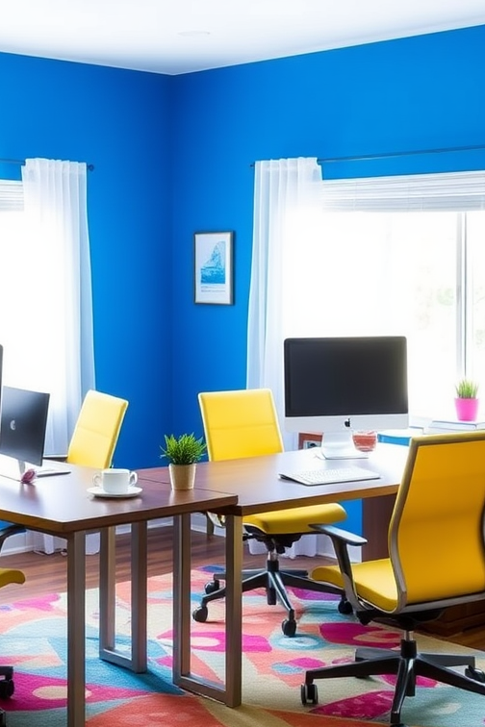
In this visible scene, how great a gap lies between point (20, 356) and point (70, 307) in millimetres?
368

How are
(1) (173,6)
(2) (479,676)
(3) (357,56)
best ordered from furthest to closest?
1. (3) (357,56)
2. (1) (173,6)
3. (2) (479,676)

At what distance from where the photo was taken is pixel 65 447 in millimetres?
6477

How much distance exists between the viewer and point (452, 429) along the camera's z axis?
220 inches

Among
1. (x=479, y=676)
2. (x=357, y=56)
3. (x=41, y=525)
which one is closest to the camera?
(x=41, y=525)

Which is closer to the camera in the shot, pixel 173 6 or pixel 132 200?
pixel 173 6

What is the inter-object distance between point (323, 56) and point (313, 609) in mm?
2776

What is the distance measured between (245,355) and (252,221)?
728 mm

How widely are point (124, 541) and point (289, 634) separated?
2020 millimetres

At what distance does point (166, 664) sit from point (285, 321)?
2.36m

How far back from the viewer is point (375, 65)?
20.1ft

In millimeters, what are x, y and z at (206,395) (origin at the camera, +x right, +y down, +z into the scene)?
(-155, 137, 5378)

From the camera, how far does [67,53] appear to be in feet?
21.0

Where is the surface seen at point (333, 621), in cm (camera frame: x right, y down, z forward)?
(37, 106, 524)

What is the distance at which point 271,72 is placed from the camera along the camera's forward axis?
665 cm

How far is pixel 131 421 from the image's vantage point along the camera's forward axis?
7.08 metres

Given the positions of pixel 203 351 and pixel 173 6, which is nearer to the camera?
pixel 173 6

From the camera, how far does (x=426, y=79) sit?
5924mm

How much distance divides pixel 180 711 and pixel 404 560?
894 millimetres

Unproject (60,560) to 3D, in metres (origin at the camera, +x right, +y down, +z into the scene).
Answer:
(-0.92, 0.99, 6.33)

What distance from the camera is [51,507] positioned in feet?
12.7

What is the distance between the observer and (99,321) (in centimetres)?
688
